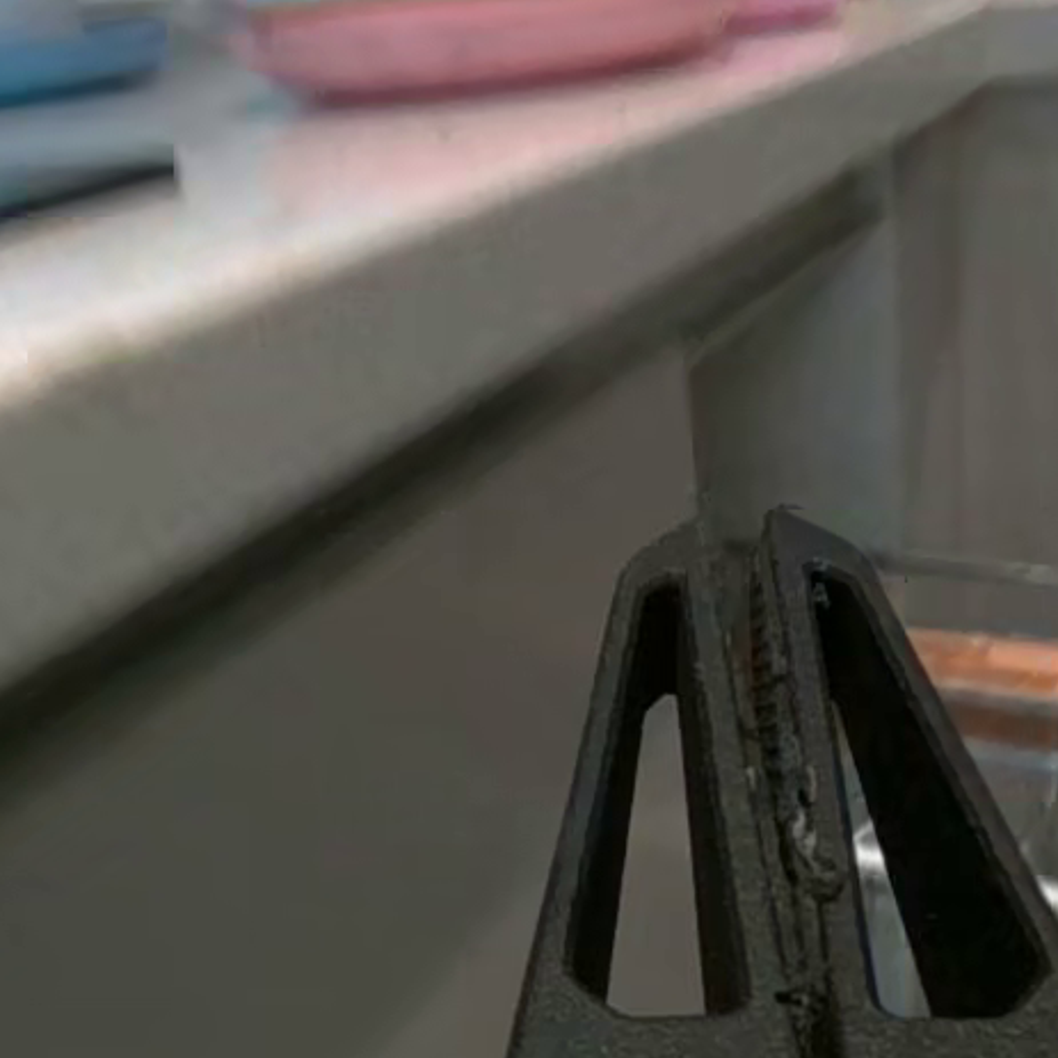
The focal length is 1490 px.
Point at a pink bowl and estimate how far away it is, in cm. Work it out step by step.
Location: (586, 21)
Edge pixels: (246, 63), (734, 3)
Size in pixels = √((734 - 246)² + (63 - 3)²) = 492 px
Physical size ≈ 17.5 cm
Depth = focal length · physical size / size in pixels = 1490 · 17.5 / 492 = 53.0 cm
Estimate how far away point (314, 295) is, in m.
0.290
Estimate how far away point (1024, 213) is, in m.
0.781
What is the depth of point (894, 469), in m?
0.793
